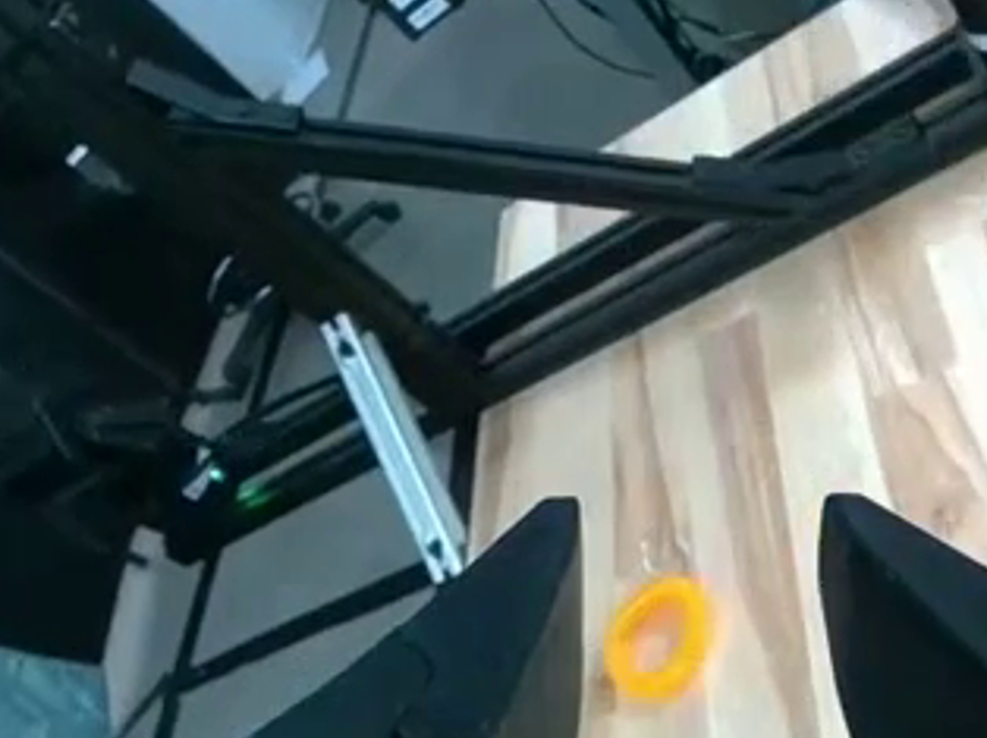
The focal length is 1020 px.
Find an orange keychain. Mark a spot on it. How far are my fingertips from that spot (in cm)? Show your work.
Where the fingertips would meet: pixel (722, 549), depth ≈ 10.9 cm
Orange keychain: pixel (674, 601), depth ≈ 43.6 cm
Forward = object depth - fingertip depth = 43.6 - 10.9 = 32.7 cm
Right of the fingertips ≈ 1.1 cm
Down from the fingertips ≈ 7.8 cm
Distance = √(forward² + right² + down²) = √(32.7² + 1.1² + 7.8²) = 33.6 cm
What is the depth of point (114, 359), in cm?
281.2
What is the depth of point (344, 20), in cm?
387.9
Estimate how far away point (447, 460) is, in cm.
59.9
